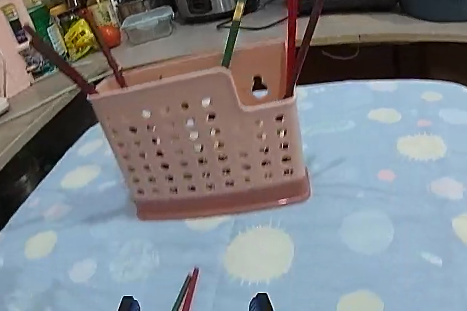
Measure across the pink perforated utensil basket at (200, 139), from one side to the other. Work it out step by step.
True span ≈ 15.9 cm
Edge pixels: (185, 57), (212, 215)
Span in the image = sqrt((212 - 185)^2 + (215 - 57)^2) = 160 px
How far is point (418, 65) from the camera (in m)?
0.764
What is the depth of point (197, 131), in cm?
33.1
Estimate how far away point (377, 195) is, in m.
0.338
